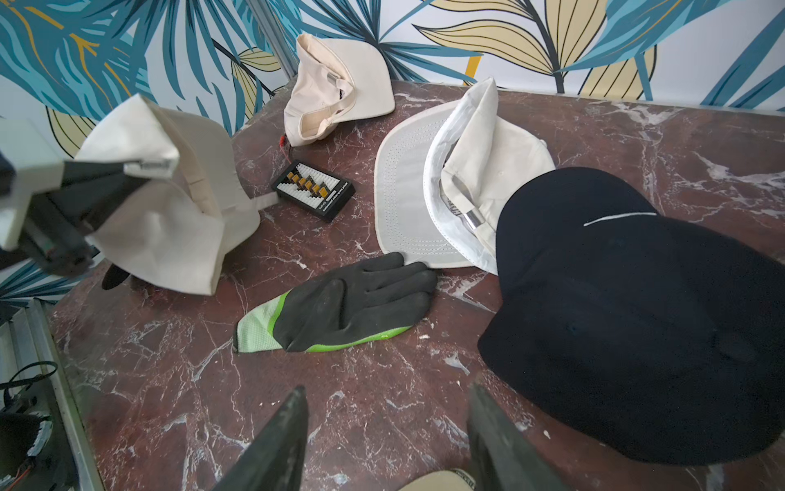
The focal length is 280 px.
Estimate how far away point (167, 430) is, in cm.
31.7
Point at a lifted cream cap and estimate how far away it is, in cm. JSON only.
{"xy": [170, 220], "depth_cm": 32.5}
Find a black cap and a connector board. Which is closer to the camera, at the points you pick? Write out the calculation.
Black cap: at (615, 298), depth ≈ 16.3 cm
Connector board: at (313, 190), depth ≈ 43.9 cm
Comparison: 16.3 < 43.9
Answer: black cap
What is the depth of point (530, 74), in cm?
45.2
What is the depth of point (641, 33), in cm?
34.8
